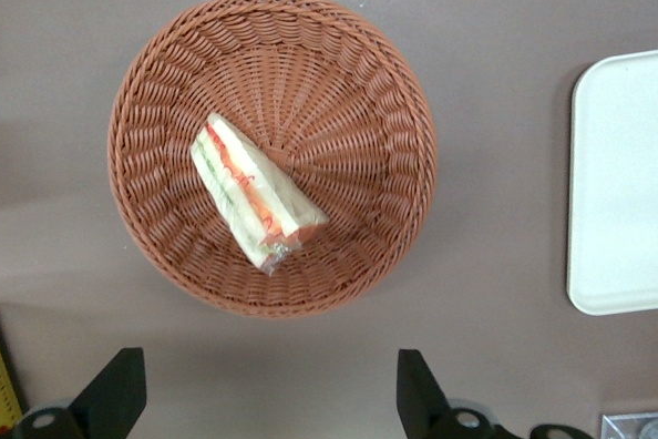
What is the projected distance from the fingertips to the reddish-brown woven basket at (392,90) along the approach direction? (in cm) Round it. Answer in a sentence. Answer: In the pointing direction, the distance still to close between the jaws and the reddish-brown woven basket at (392,90) is 23 cm.
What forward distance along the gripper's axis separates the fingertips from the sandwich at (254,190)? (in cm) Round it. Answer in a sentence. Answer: For the fingertips to be even with the sandwich at (254,190), the arm must advance 19 cm.
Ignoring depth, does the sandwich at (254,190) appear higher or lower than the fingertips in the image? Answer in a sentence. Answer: The sandwich at (254,190) is higher in the image.
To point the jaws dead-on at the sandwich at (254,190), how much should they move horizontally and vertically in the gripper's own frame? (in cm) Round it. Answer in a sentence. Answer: To line the gripper up with the sandwich at (254,190) in its own frame, it should move 3 cm left and 4 cm up.
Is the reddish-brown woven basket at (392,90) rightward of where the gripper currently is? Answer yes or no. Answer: Yes
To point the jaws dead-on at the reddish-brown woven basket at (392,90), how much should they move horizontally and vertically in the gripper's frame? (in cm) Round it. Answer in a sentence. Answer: In the gripper frame, pointing the fingers straight at the reddish-brown woven basket at (392,90) calls for a shift of 9 cm right and 13 cm up.
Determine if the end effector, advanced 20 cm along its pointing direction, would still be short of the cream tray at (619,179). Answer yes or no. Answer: Yes
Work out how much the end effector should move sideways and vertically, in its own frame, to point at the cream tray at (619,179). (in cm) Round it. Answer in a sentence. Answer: The in-plane displacement from the gripper axis to the cream tray at (619,179) amounts to 33 cm right and 5 cm up.
